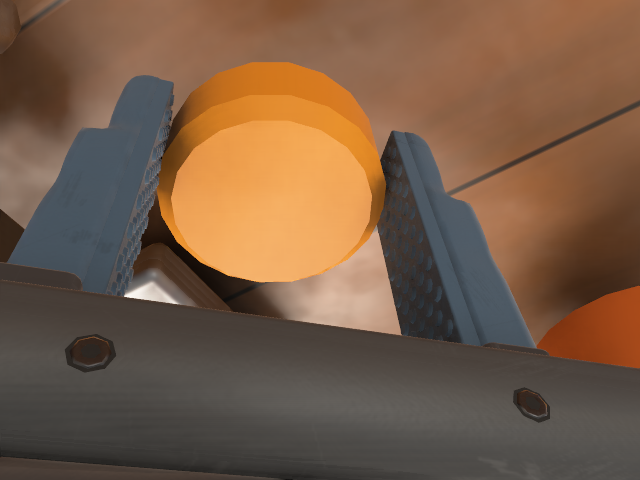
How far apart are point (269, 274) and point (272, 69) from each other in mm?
52

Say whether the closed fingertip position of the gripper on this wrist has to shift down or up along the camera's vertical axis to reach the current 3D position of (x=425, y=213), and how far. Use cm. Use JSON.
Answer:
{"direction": "down", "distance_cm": 2.1}

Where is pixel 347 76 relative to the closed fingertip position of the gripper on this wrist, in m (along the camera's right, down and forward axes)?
(0.021, -0.033, 0.057)

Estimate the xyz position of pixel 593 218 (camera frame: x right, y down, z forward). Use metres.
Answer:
(0.123, -0.010, 0.256)

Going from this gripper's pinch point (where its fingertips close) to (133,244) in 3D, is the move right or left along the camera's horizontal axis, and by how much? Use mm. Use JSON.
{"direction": "left", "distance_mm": 23}

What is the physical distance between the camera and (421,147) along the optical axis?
5.68 inches

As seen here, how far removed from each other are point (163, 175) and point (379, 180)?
0.167ft

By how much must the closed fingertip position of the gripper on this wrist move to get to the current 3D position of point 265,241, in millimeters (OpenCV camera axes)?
(-3, 27, -7)

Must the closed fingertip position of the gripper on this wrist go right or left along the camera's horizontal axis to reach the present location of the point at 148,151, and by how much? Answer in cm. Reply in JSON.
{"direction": "left", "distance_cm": 2.3}

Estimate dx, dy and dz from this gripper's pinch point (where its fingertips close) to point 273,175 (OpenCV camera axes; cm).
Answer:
(0.0, 1.2, -1.9)

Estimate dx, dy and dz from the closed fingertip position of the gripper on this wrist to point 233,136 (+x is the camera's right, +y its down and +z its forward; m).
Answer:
(-0.008, 0.004, -0.026)

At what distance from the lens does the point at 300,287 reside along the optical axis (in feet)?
0.893

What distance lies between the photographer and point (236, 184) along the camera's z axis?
13.2cm

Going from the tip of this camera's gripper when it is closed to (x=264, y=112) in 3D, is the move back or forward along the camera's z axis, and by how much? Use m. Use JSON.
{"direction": "back", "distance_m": 0.028}

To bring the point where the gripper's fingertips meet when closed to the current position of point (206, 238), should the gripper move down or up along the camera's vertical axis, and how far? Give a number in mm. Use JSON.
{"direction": "down", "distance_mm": 26}

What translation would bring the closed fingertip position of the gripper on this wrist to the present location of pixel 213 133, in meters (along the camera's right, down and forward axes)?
(-0.012, 0.003, -0.026)

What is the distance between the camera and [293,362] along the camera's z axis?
0.064 meters

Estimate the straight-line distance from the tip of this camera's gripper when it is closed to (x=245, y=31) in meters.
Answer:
0.064

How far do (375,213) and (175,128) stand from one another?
52 millimetres

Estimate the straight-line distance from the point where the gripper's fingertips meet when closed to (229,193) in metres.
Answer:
0.025
